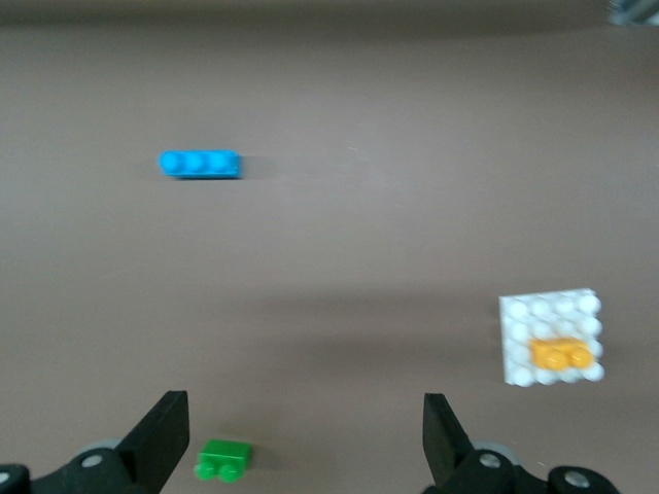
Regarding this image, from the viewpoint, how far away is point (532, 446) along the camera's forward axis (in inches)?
22.92

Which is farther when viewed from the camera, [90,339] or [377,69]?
[90,339]

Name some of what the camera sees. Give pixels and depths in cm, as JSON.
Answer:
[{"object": "block", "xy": [561, 354], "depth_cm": 51.9}, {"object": "green two-stud brick", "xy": [224, 459], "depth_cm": 55.7}]

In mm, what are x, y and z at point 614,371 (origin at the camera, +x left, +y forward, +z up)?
(-407, 571, -173)

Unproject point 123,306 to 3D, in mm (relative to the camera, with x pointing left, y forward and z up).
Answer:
(310, 586, -81)

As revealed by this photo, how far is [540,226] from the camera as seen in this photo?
55.7cm

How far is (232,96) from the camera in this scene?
0.56 metres

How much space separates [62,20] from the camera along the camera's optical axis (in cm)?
55.9

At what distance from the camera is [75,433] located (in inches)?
23.79

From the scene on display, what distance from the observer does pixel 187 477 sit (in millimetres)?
604

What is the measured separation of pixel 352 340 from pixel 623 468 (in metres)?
0.44

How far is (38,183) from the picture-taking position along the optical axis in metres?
0.58

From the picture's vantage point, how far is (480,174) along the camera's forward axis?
1.817 ft

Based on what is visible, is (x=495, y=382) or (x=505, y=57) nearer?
(x=505, y=57)

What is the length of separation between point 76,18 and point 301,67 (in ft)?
1.07

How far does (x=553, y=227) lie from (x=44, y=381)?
0.78 meters

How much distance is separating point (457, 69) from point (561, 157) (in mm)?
189

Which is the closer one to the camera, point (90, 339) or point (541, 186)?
point (541, 186)
